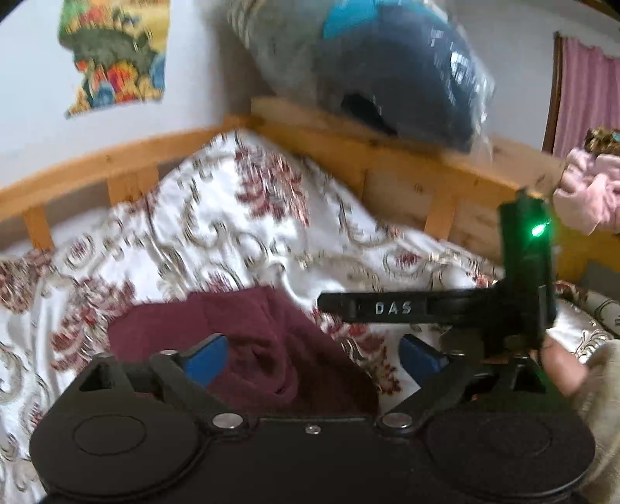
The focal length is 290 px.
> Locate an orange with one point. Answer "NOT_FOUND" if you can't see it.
NOT_FOUND
> Locate a wooden bed rail and estimate the distance from the camera (inches). Answer "NOT_FOUND" if you can't see it.
column 388, row 155, 18.9 in
> Locate a small maroon garment and estimate the distance from the camera (inches). Answer "NOT_FOUND" if you can't see it.
column 267, row 349, 12.1 in
> Where in the image do you see a floral bedspread, and how far from the camera (in inches)? Answer "NOT_FOUND" if you can't see it.
column 217, row 233, 17.4 in
